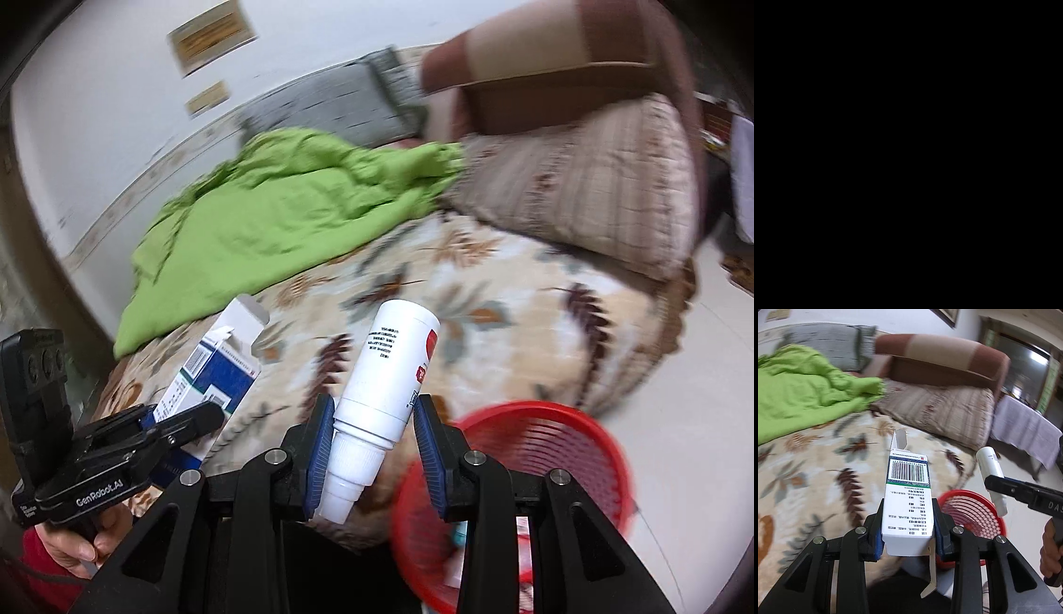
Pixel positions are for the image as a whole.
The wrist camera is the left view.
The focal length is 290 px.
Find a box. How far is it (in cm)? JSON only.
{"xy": [207, 372], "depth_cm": 15.7}
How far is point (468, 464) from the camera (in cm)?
7.3
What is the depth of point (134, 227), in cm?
88.8
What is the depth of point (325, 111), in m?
0.77
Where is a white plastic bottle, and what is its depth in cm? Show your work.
Pixel: (391, 368)
Opposite edges: (339, 398), (405, 427)
Span in pixels = √((405 - 339)² + (427 - 398)²) = 72 px
Actual span ≈ 2.8 cm
Depth = focal length × actual span / span in pixels = 290 × 2.8 / 72 = 11.3 cm
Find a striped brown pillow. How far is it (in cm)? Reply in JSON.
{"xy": [580, 188], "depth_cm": 33.5}
